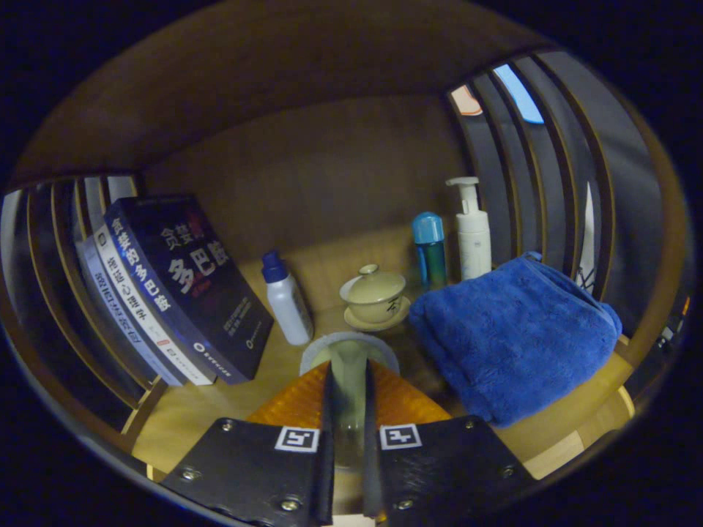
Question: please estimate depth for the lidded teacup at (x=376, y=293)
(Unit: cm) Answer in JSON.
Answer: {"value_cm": 26.0}

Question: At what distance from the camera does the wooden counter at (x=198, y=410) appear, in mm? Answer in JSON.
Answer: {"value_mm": 170}

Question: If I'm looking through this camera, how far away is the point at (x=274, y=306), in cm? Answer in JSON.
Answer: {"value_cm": 25.2}

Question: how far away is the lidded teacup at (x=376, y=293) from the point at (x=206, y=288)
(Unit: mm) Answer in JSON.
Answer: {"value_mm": 187}

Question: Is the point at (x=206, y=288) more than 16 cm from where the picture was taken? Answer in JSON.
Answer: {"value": true}

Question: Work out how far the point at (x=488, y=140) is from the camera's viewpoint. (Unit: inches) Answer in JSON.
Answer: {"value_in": 10.7}

